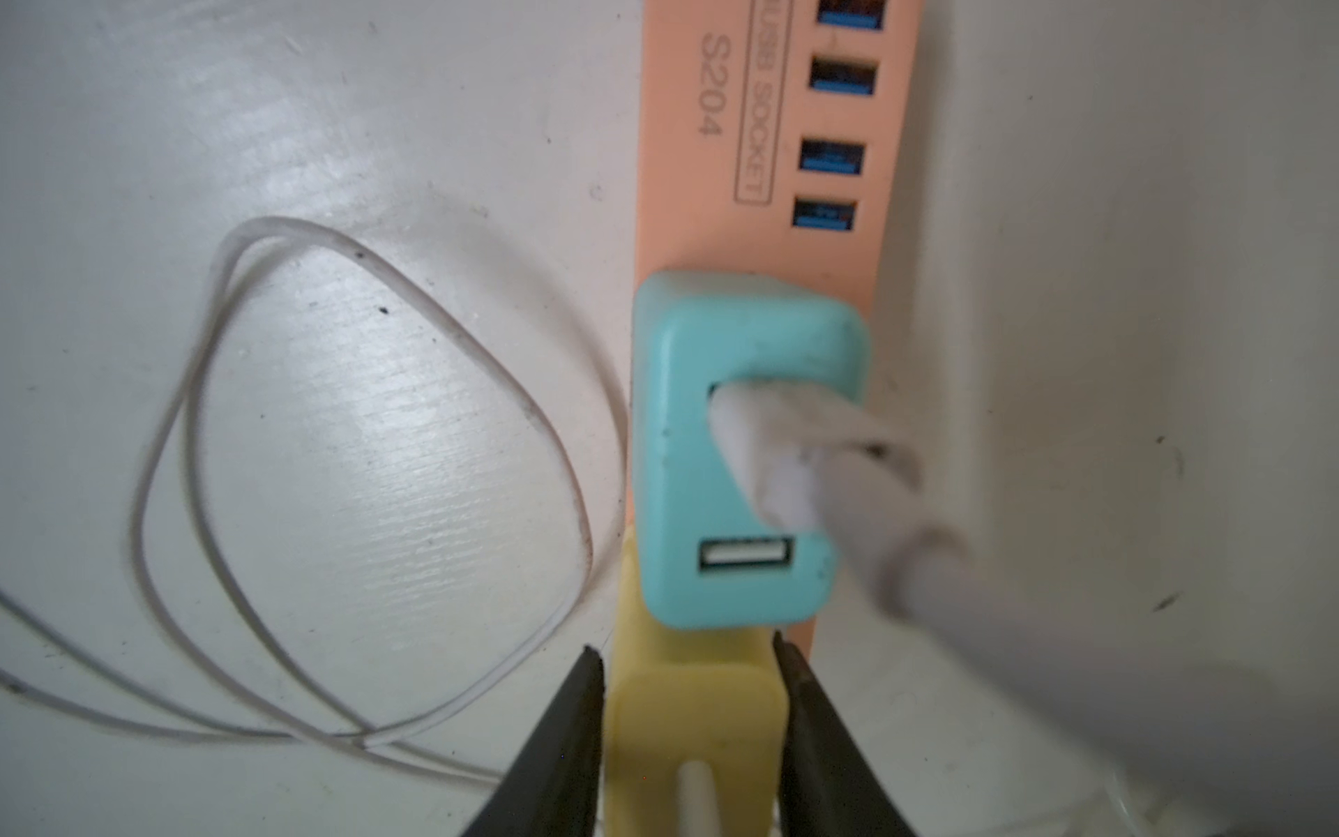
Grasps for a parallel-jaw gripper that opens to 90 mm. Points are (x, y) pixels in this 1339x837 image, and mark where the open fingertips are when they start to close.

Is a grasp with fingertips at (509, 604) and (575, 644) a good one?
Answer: Yes

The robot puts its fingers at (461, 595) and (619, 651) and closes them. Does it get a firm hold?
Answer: Yes

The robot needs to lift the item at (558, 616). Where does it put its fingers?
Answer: [[510, 597], [582, 638]]

